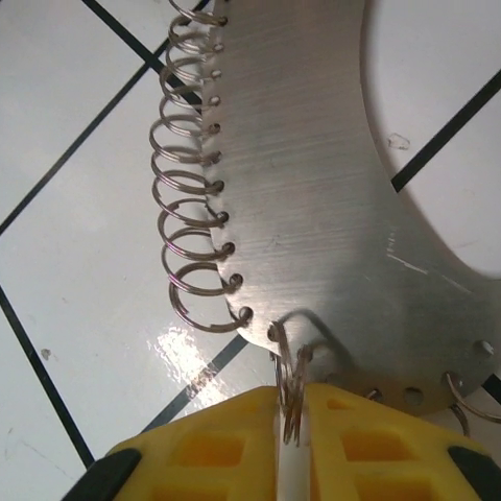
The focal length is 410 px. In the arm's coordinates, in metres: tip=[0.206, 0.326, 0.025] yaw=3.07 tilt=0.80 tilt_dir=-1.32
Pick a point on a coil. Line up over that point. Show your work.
Coil: at (184, 122)
Where the gripper would land: (297, 405)
Offset right in the picture ~ -0.038 m
Offset up in the picture ~ 0.088 m
Picture right, in the arm's axes = (cos(yaw), sin(yaw)) = (cos(3.07), sin(3.07)) = (-0.997, 0.072)
Picture up, in the arm's axes = (-sin(yaw), cos(yaw)) = (-0.072, -0.997)
Move = offset right * picture right + offset up * picture up = -0.038 * (-0.997, 0.072) + 0.088 * (-0.072, -0.997) = (0.032, -0.090) m
Goal = tip + move = (0.206, 0.326) + (0.032, -0.090) = (0.238, 0.236) m
Distance to move = sqrt(0.032**2 + (-0.090)**2) = 0.096 m
Lined up to begin with (within 0.02 m)? 0.096 >= 0.02, so no
